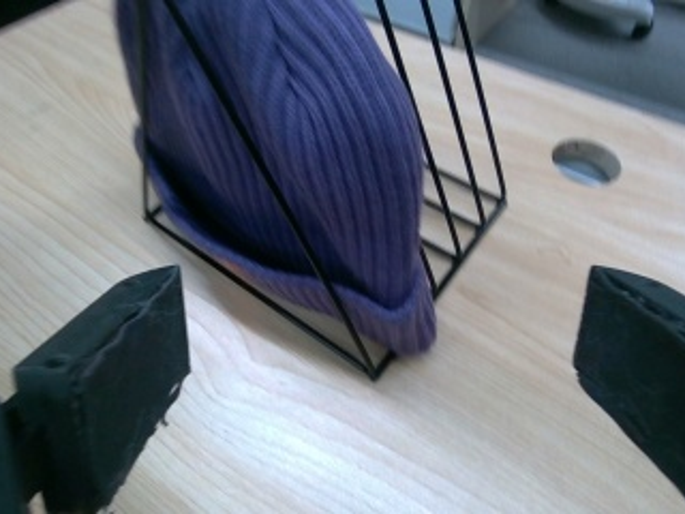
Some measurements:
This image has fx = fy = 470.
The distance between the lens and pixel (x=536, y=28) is 1557 mm.
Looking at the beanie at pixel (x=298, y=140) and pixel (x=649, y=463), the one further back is pixel (x=649, y=463).
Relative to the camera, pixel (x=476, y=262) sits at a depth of 292 mm.
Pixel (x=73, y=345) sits 64 mm from the camera.
